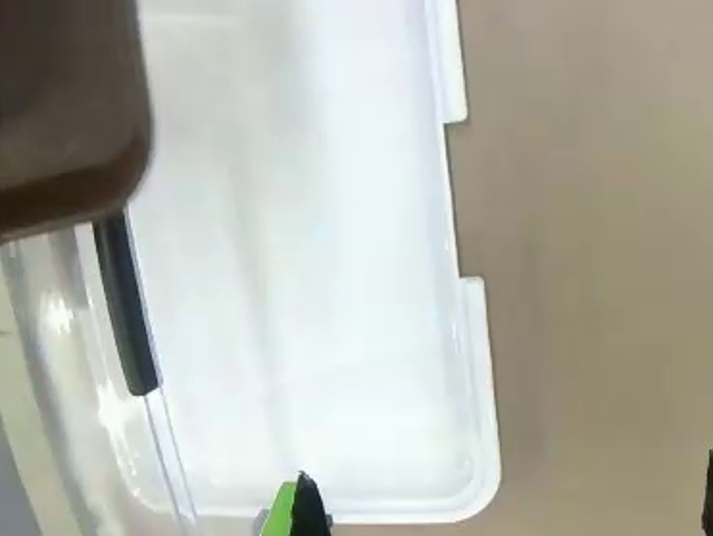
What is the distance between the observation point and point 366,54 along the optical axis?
0.428 metres

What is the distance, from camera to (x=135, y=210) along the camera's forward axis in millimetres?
499

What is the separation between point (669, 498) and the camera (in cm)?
46.4

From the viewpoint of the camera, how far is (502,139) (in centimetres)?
43.0

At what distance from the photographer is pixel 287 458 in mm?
513

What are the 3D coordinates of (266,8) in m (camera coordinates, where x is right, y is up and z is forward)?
(-0.063, 0.170, 0.436)

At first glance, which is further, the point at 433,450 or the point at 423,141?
the point at 433,450

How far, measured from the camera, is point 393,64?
1.395 feet

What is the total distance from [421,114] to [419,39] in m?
0.047

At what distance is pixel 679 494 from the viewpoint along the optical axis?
1.514 feet

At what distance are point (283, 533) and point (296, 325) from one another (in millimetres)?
365

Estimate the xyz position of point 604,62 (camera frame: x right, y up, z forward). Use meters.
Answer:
(0.153, 0.130, 0.404)

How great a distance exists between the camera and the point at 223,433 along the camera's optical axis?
0.521 meters

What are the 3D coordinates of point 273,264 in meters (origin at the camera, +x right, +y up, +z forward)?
(-0.058, 0.003, 0.481)

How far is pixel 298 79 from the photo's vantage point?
443mm

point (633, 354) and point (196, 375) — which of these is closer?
point (633, 354)

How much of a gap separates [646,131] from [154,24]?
1.120 ft

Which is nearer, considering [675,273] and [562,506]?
[675,273]

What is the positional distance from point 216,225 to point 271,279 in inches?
2.17

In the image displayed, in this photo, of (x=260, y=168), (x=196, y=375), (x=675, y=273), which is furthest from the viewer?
(x=196, y=375)

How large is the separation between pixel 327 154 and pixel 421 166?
63 millimetres

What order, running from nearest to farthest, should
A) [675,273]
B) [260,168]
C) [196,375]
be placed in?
[675,273] < [260,168] < [196,375]

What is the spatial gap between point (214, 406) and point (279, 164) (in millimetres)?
191
